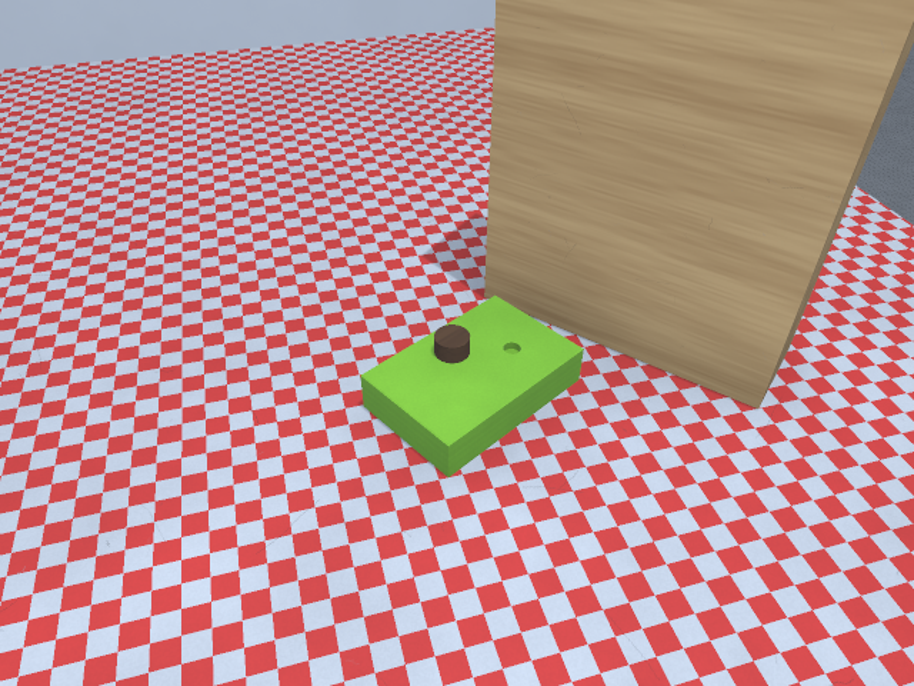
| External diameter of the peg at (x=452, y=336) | 14 mm |
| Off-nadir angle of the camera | 49° |
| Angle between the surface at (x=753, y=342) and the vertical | 0° |
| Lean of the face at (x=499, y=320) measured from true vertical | 90° |
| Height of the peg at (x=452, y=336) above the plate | 8 mm |
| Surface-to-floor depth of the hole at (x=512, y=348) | 3 mm |
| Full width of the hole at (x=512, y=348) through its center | 7 mm |
